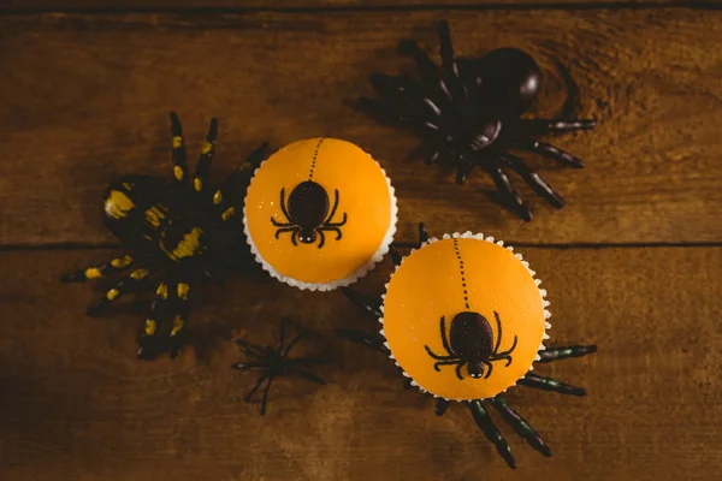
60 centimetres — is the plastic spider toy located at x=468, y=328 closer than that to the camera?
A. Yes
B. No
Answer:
A. Yes
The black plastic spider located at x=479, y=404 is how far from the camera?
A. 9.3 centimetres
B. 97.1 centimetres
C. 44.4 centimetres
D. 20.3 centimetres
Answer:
C. 44.4 centimetres
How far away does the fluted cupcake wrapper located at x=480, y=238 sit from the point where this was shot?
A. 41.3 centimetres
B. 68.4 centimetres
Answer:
A. 41.3 centimetres
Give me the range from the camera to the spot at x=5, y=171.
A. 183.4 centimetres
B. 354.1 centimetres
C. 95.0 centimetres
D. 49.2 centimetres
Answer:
D. 49.2 centimetres
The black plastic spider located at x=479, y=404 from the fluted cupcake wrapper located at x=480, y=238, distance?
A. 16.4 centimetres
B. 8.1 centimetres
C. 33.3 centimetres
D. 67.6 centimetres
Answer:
B. 8.1 centimetres
